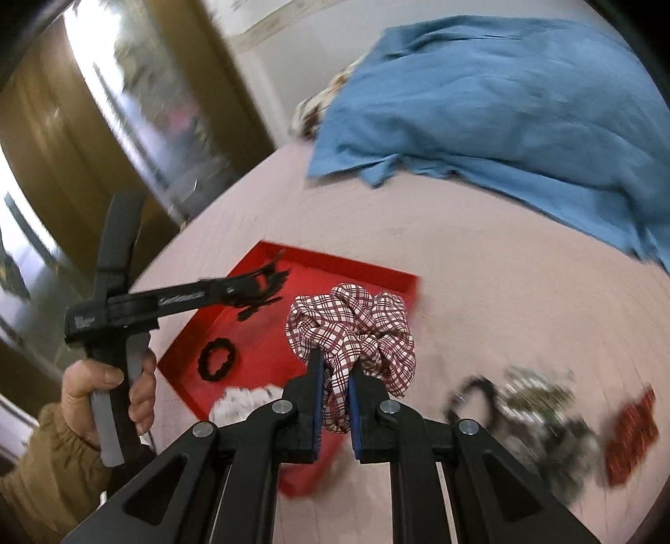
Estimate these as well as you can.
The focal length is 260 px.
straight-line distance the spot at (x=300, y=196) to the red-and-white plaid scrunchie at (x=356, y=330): 17 inches
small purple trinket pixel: not visible
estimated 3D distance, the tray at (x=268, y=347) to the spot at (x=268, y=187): 17 inches
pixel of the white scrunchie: (x=247, y=399)
